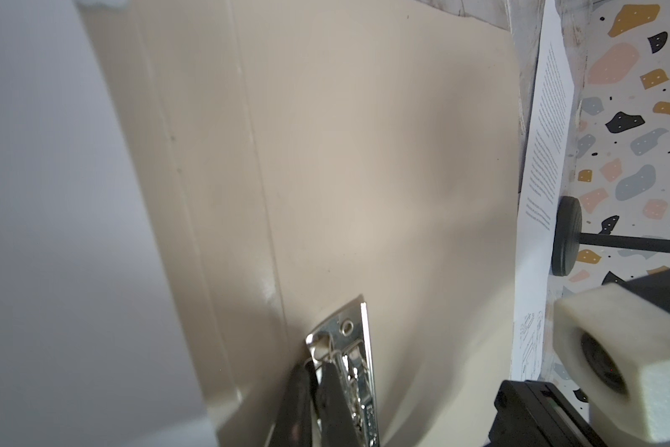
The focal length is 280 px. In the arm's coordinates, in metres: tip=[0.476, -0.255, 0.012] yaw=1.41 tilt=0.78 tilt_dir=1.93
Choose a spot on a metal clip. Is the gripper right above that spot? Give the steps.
Metal clip: at (337, 343)
Spot straight below the gripper: (308, 378)
Gap right in the picture: about 0.014 m
Gap up in the picture: about 0.007 m
Picture right, in the arm's axes = (cos(yaw), sin(yaw)) = (cos(1.41), sin(1.41)) = (0.160, 0.987)
Picture up, in the arm's axes = (-sin(yaw), cos(yaw)) = (-0.987, 0.160)
Move = gap right * picture right + gap up * picture up = 0.014 * (0.160, 0.987) + 0.007 * (-0.987, 0.160) = (-0.005, 0.015) m
New position = tip + move = (0.476, -0.255) + (-0.005, 0.015) = (0.471, -0.240) m
Length of the move = sqrt((-0.005)^2 + 0.015^2) = 0.016 m
Lined up (within 0.02 m)? 0.016 < 0.02, so yes
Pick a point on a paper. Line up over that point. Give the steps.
Paper: at (553, 95)
Spot straight below the gripper: (308, 378)
Gap right in the picture: about 0.357 m
Gap up in the picture: about 0.156 m
Picture right, in the arm's axes = (cos(yaw), sin(yaw)) = (cos(1.41), sin(1.41)) = (0.160, 0.987)
Picture up, in the arm's axes = (-sin(yaw), cos(yaw)) = (-0.987, 0.160)
Move = gap right * picture right + gap up * picture up = 0.357 * (0.160, 0.987) + 0.156 * (-0.987, 0.160) = (-0.097, 0.377) m
New position = tip + move = (0.476, -0.255) + (-0.097, 0.377) = (0.379, 0.122) m
Length of the move = sqrt((-0.097)^2 + 0.377^2) = 0.389 m
Lined up before moving (within 0.02 m)? 0.389 >= 0.02, so no
